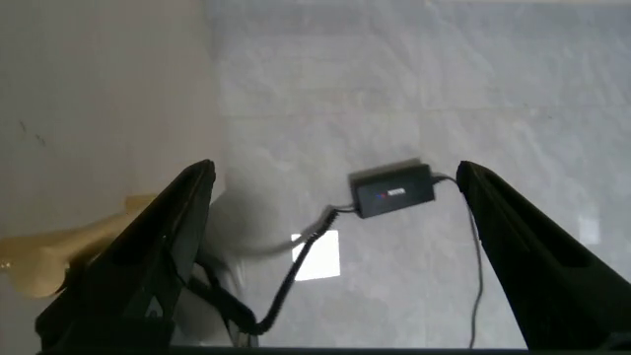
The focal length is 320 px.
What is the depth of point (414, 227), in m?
0.853
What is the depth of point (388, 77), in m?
0.830
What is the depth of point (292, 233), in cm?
81.2
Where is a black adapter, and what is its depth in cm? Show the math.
Position in the image: (395, 188)
Edge pixels: (353, 198), (432, 181)
Span in pixels = √((432 - 353)² + (198 - 181)²) = 81 px
Real span ≈ 20.3 cm
Distance from the camera = focal length × real span / span in pixels = 320 × 20.3 / 81 = 80.2 cm
